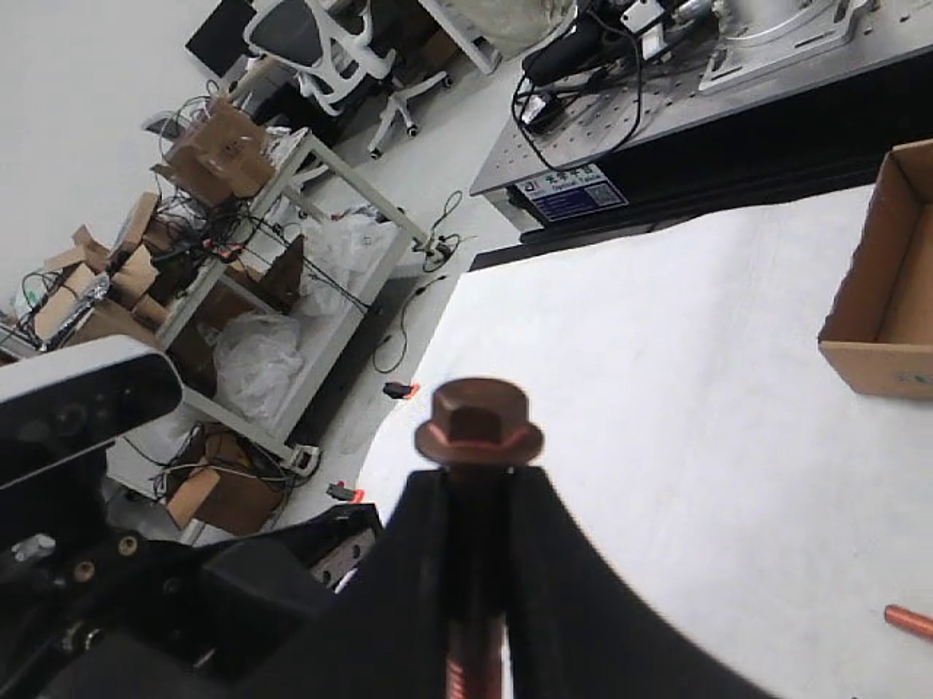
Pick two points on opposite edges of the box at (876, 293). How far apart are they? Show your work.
True span ≈ 13.2 cm
Opposite edges: (876, 185), (876, 393)
Apparent span = 393 - 185 = 208 px
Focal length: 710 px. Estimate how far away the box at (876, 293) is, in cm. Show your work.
Distance from the camera = focal length · true span / apparent span = 710 · 13.2 / 208 = 45.1 cm
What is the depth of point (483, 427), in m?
0.109
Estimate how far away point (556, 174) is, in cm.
75.3
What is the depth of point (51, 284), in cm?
236.3
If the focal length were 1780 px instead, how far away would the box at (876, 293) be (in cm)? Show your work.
Distance from the camera = focal length · true span / apparent span = 1780 · 13.2 / 208 = 113.0 cm
